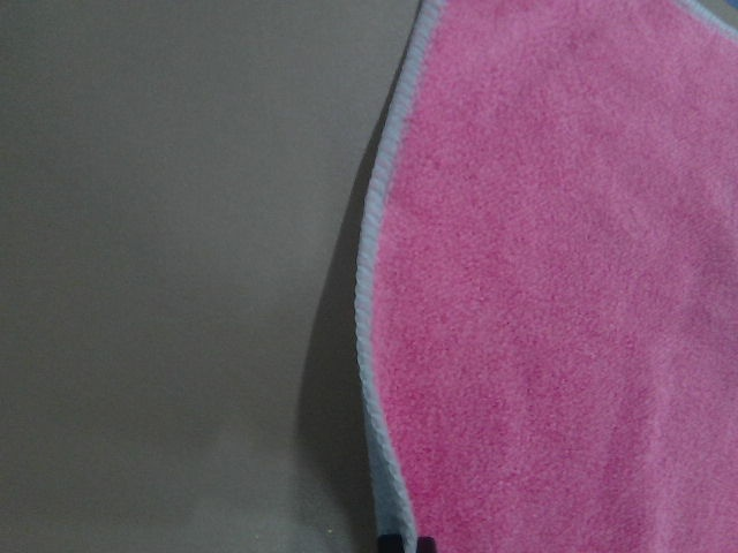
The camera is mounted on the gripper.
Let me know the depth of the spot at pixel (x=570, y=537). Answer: approx. 0.197 meters
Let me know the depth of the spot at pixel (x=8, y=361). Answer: approx. 0.141 meters
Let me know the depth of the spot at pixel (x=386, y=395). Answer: approx. 0.172 meters
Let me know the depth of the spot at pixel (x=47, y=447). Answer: approx. 0.145 meters
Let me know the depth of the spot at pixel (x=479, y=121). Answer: approx. 0.186 meters
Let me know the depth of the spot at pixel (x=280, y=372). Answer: approx. 0.165 meters
